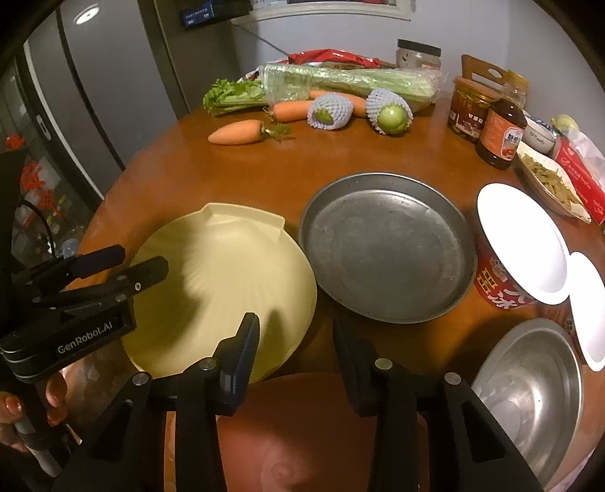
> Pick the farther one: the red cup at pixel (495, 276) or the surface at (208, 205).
It's the surface at (208, 205).
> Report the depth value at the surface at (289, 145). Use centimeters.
Close to 27.1 cm.
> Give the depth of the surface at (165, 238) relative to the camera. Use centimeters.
Estimated at 17.5 cm.
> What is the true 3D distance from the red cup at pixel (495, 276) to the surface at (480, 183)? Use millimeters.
My estimate is 167 mm.
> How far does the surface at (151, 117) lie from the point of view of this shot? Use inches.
The depth is 24.9 in.
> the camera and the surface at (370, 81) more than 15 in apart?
no
